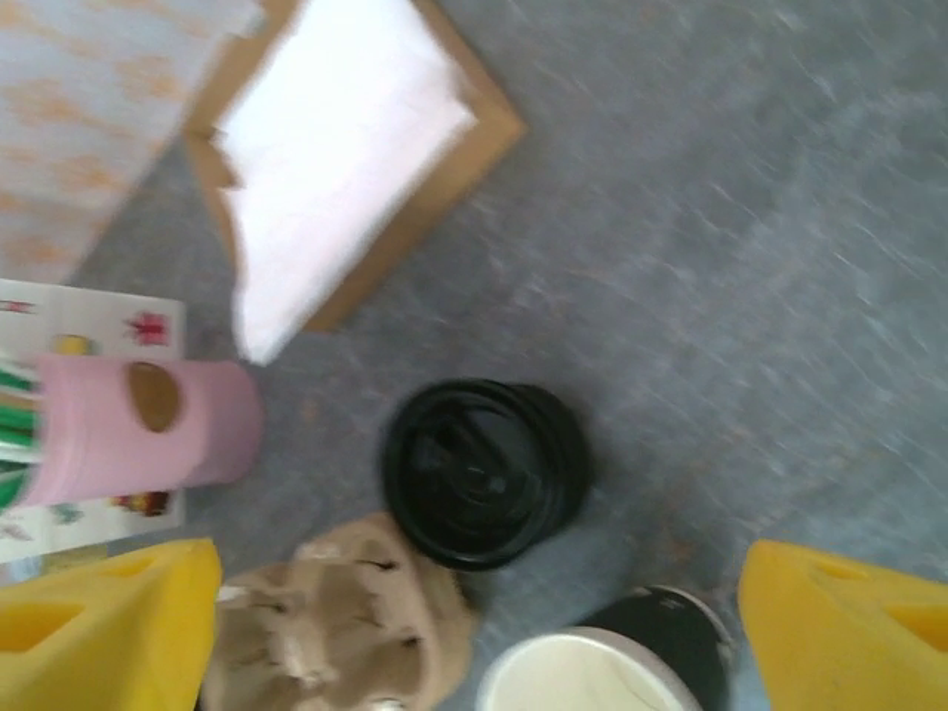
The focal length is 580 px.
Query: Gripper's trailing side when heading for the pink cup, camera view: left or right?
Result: right
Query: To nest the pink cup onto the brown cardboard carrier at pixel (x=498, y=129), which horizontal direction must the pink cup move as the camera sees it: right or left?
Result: right
